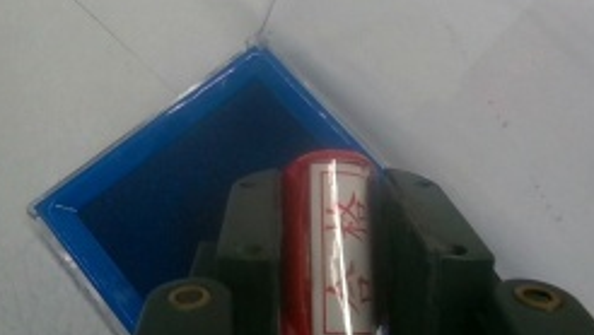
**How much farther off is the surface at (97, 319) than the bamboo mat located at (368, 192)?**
bamboo mat not found

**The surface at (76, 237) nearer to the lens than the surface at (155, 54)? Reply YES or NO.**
YES

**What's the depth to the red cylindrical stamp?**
approximately 8.5 cm

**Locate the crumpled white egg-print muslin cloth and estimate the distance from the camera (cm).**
can't see any crumpled white egg-print muslin cloth

